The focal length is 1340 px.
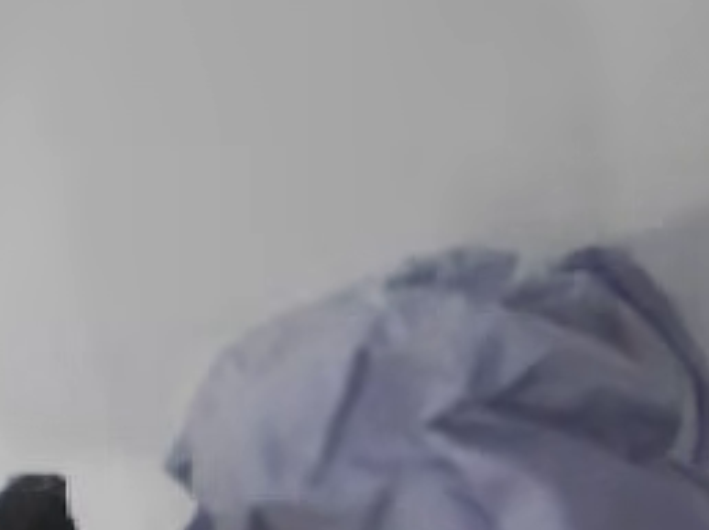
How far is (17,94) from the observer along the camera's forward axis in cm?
16.8

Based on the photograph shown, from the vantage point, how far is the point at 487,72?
0.533 feet

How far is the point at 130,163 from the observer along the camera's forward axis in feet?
0.547

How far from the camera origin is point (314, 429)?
0.342ft

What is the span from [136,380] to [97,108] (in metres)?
0.033

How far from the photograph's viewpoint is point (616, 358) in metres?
0.110

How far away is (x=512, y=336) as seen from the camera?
0.104 metres

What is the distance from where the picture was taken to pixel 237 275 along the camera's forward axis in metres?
0.165

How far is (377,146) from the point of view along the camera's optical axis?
6.45 inches

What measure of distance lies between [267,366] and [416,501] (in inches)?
0.68

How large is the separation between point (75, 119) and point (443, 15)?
0.152 feet

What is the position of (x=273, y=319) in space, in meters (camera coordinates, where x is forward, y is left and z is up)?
(0.165, 0.010, -0.007)

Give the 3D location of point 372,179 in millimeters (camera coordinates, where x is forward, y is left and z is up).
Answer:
(164, -2, 10)

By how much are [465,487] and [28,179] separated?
3.45 inches

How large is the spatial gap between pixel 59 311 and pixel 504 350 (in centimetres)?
7.9

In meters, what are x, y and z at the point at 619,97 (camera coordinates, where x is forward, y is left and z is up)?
(0.161, -0.032, 0.020)

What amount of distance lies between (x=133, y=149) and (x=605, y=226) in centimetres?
5.8

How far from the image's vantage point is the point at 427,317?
0.105 m
